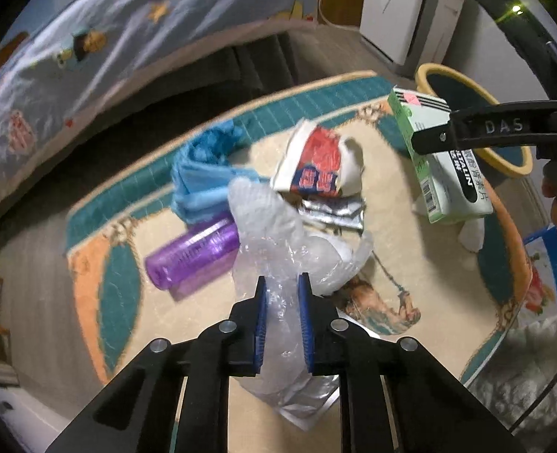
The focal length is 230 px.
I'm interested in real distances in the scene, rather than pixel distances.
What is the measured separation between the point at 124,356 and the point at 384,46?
117.2cm

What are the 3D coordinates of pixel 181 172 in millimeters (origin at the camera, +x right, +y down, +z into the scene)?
(-81, -45, 174)

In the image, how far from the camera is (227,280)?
0.182m

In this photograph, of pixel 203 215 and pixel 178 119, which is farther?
pixel 178 119

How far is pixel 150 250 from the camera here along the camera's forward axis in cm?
19.4

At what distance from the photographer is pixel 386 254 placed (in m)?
0.183

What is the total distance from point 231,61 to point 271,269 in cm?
43.5

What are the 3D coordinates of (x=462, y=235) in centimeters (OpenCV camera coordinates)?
(19.0, 0.9, 17.8)

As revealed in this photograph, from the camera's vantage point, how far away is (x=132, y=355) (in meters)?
0.153

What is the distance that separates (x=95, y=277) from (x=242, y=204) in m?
0.193

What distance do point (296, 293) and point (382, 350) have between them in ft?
0.190

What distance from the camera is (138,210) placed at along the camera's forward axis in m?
0.209

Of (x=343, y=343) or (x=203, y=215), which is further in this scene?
(x=203, y=215)

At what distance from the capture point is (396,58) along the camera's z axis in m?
0.627

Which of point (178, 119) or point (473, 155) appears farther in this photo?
point (178, 119)

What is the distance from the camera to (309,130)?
0.217 meters

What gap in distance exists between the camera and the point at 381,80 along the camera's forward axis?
10.79 inches
